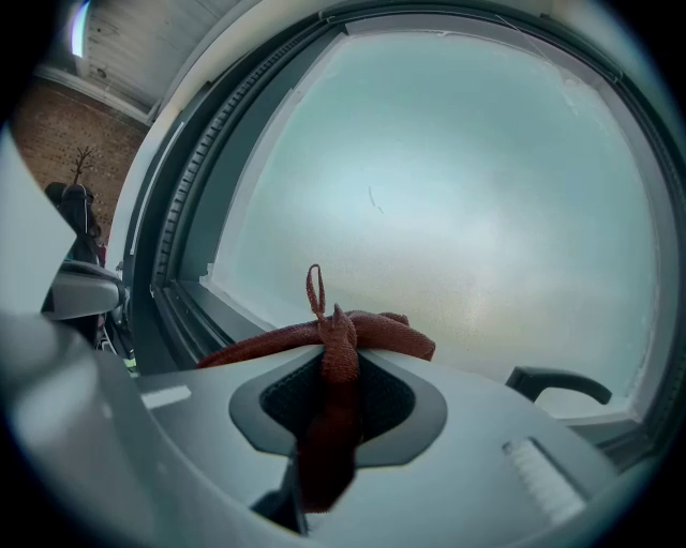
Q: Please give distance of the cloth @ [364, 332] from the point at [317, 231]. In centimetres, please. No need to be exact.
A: 11
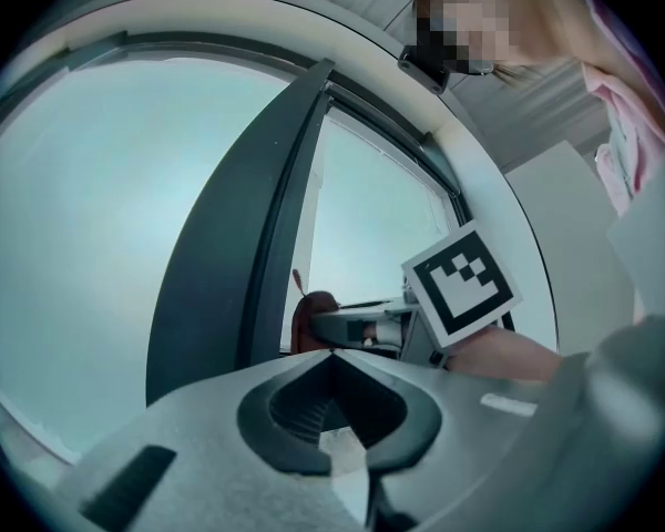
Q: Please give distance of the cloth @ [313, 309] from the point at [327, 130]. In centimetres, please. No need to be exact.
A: 59
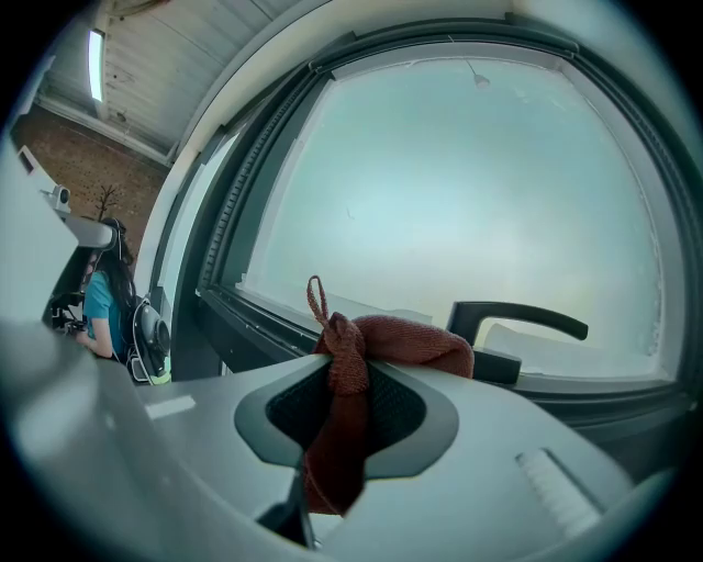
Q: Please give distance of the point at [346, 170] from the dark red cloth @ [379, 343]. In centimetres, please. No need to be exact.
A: 27
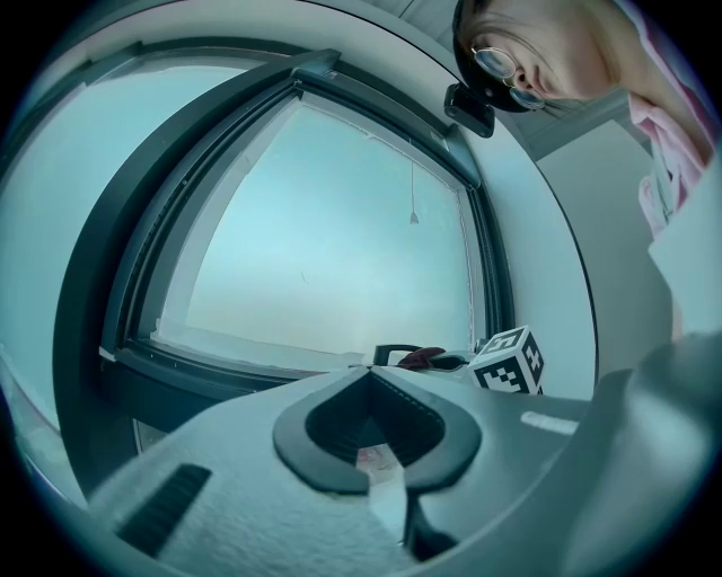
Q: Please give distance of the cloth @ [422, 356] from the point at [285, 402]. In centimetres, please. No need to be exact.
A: 26
